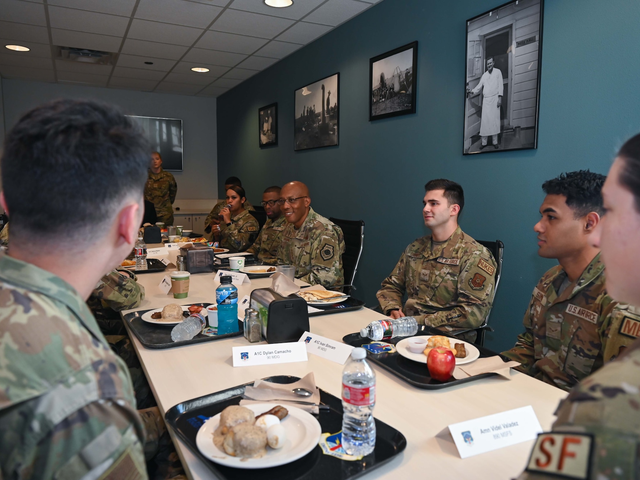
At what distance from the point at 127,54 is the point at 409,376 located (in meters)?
5.33

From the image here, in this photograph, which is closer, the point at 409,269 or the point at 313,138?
the point at 409,269

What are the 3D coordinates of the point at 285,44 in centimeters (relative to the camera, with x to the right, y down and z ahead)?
(-37, -211, 483)

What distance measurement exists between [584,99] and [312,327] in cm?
182

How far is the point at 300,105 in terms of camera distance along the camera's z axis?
5044 mm

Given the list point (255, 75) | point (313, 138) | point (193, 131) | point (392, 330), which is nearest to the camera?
point (392, 330)

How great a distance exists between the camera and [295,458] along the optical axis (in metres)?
0.82

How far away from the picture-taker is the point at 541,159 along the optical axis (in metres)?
2.50

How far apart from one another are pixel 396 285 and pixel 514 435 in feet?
5.71

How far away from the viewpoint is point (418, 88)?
133 inches

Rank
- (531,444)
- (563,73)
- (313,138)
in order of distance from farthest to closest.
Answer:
1. (313,138)
2. (563,73)
3. (531,444)

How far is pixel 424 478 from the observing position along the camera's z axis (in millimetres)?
831

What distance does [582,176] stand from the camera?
163 cm

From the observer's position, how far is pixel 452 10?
3.05 meters

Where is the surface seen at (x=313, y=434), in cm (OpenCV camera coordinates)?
(-1, 39, 91)

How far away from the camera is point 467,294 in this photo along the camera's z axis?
2.24 meters

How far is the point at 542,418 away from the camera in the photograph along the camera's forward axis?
1030mm

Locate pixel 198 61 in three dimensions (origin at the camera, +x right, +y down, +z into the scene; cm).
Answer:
(-148, -218, 548)

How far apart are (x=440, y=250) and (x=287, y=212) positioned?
1.37 m

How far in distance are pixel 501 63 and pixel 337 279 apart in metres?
1.69

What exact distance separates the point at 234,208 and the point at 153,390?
3.82 meters

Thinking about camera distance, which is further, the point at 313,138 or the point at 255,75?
the point at 255,75

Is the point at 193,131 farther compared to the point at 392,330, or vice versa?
the point at 193,131
